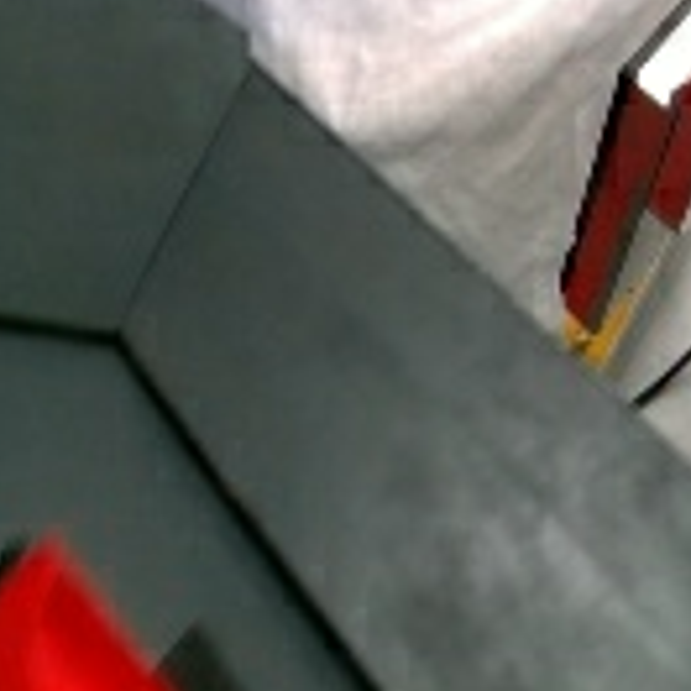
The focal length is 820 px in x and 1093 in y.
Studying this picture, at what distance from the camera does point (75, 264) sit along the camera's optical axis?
1.623 feet

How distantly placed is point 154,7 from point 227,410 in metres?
0.226

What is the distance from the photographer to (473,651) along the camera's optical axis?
419mm

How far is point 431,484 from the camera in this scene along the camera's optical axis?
1.528 ft

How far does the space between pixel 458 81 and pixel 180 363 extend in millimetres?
280

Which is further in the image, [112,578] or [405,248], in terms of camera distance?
[405,248]

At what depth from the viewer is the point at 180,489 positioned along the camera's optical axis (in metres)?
0.452

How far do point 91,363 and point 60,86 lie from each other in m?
0.127

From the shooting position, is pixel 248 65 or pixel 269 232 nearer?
pixel 269 232

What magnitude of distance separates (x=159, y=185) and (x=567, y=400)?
0.288 m

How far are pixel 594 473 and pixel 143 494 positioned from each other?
0.247 m

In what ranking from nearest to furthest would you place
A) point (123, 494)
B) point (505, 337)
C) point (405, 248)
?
point (123, 494) → point (505, 337) → point (405, 248)

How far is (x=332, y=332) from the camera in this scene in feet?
1.698

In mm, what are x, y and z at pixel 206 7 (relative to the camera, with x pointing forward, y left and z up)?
(605, 105, 192)

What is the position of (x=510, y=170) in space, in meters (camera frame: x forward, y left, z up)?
(0.620, -0.126, 0.101)

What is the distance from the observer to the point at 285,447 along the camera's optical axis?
1.565 ft

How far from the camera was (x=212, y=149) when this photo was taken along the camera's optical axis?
0.601 m

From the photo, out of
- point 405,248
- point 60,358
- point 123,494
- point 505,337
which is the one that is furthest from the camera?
point 405,248

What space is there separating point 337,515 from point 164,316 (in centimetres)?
15.6

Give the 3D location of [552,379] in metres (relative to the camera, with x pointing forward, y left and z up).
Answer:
(0.501, -0.125, -0.015)

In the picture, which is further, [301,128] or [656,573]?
[301,128]

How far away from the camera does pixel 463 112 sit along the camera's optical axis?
0.631 metres

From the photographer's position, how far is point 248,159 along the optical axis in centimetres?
59.5
